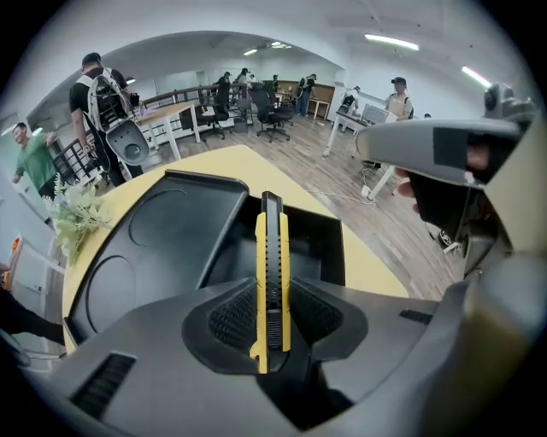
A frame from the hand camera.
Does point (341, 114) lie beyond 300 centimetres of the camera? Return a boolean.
False
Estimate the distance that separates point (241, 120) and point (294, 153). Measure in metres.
1.339 metres.
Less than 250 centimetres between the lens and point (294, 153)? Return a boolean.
True
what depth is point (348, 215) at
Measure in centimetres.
126.0 centimetres.
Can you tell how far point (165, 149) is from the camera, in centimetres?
180.5 centimetres.
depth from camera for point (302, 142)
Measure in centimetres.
232.4 centimetres.
